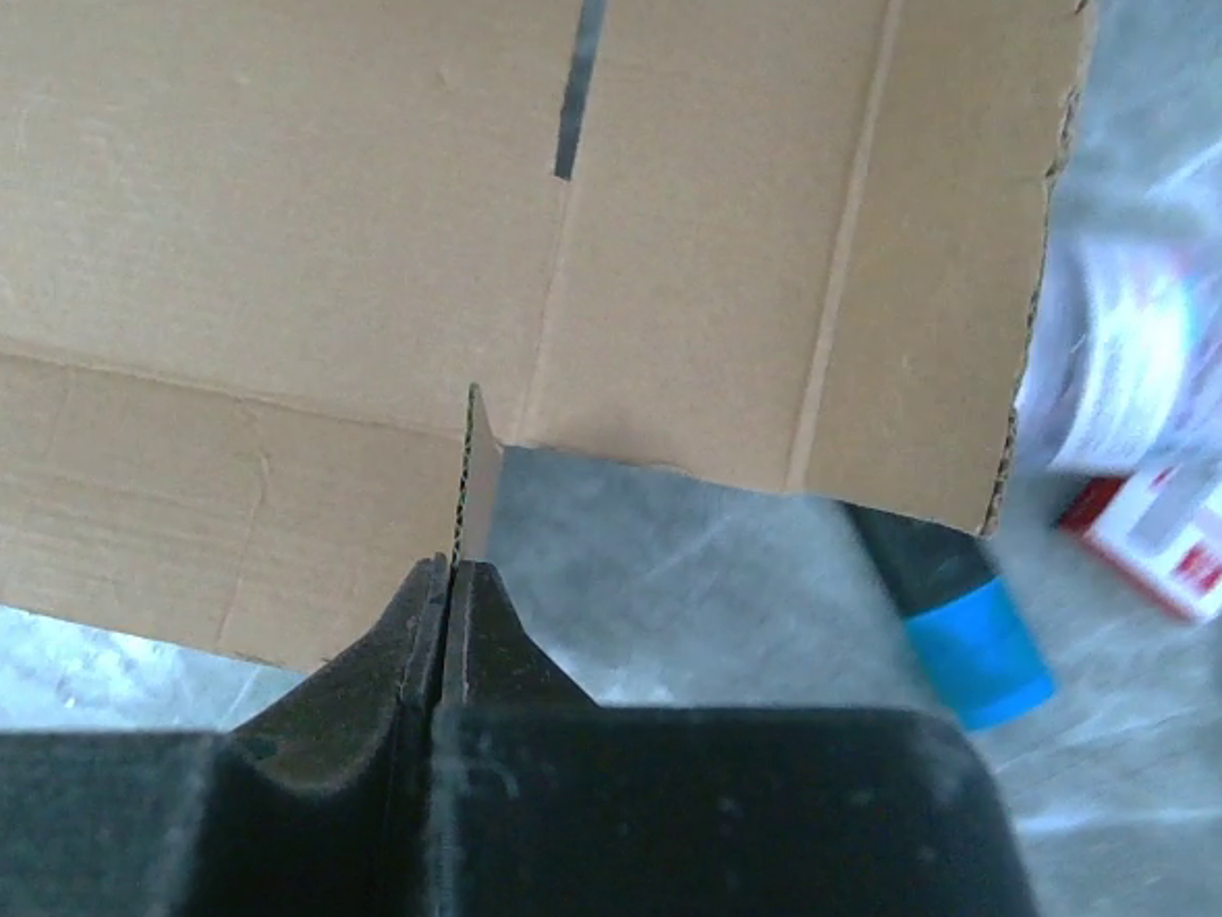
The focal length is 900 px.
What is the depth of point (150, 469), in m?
0.20
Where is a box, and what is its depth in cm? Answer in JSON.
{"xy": [84, 256], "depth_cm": 20.6}
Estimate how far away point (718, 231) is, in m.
0.20
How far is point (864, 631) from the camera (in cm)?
24.2
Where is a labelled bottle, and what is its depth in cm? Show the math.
Location: (1146, 382)
Endpoints: (1141, 465), (1160, 244)
Size in pixels = √((1160 − 1141)² + (465 − 244)²) = 222 px
Real size ≈ 4.9 cm
Depth = focal length × real size / size in pixels = 900 × 4.9 / 222 = 19.9 cm
